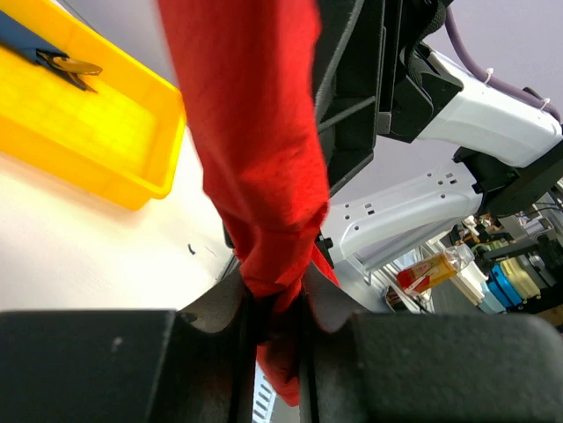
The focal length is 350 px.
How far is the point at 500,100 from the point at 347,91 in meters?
0.235

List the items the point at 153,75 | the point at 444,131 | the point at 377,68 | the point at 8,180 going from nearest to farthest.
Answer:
1. the point at 377,68
2. the point at 444,131
3. the point at 8,180
4. the point at 153,75

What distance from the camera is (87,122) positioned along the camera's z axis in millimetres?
470

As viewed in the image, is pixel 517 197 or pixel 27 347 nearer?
pixel 27 347

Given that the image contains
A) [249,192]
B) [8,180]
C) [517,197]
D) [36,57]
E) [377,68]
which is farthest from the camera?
[36,57]

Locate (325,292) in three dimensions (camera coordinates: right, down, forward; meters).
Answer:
(0.012, 0.022, 0.095)

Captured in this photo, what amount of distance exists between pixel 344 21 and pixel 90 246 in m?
0.371

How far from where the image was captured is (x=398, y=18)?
0.454 ft

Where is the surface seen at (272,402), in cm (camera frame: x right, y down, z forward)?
(-1.3, 23.7, 43.1)

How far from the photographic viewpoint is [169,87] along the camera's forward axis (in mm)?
559

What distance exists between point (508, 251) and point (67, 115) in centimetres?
134.2

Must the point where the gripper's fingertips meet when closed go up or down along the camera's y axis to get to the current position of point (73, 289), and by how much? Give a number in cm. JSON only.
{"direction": "down", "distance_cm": 5.7}

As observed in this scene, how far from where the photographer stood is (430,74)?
23.7 centimetres

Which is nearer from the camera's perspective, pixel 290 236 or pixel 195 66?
pixel 195 66

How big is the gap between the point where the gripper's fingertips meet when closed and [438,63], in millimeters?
210

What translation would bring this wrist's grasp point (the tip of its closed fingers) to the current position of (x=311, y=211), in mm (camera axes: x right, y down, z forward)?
(9, -19, -82)

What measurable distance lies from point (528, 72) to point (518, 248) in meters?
0.816

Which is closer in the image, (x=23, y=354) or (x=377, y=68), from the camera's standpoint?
(x=23, y=354)

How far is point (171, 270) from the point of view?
0.434 meters

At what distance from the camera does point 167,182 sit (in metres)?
0.435

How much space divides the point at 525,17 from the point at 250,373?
2.274 ft

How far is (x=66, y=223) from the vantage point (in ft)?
1.224

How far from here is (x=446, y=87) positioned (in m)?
0.247

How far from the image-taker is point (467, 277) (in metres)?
1.242

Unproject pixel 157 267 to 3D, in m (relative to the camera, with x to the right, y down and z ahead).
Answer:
(-0.153, 0.066, 0.423)

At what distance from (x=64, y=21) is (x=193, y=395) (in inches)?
23.39

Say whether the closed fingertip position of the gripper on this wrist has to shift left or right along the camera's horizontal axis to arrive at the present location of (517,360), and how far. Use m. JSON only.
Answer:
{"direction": "right", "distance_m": 0.025}
